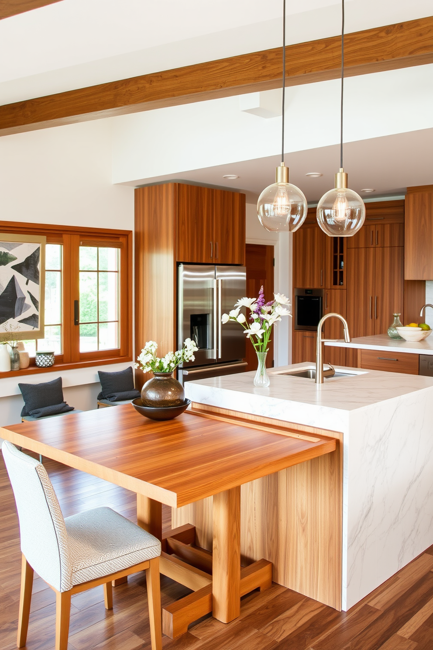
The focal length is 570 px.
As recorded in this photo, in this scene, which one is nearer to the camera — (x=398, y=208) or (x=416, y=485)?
(x=416, y=485)

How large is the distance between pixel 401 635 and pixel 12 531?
2.13m

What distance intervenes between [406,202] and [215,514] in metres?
4.24

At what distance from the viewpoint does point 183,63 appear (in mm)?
3012

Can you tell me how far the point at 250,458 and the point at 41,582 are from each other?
4.37ft

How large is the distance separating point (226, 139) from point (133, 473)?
10.6ft

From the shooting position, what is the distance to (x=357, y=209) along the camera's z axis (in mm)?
2303

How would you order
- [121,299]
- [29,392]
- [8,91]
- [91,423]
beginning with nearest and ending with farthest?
1. [91,423]
2. [8,91]
3. [29,392]
4. [121,299]

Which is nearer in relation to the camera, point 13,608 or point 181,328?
point 13,608

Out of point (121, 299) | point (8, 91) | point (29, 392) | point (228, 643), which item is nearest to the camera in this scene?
point (228, 643)

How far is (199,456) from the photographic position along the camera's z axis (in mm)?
2166

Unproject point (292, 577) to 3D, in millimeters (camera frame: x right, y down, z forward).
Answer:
(352, 1173, 2654)

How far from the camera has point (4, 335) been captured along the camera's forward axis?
190 inches

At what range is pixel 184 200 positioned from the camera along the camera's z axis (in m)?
5.34

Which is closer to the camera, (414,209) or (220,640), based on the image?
(220,640)

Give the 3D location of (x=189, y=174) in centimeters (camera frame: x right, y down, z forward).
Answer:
(-24, -131, 498)

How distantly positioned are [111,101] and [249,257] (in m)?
3.65

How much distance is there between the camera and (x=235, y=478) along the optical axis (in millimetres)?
1955

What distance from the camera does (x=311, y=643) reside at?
7.36 ft

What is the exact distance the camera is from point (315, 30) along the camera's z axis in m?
2.61

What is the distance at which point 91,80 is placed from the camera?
3328mm

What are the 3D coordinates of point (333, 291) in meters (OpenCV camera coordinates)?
(1.38, -0.39, 6.72)

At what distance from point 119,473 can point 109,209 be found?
13.0 feet
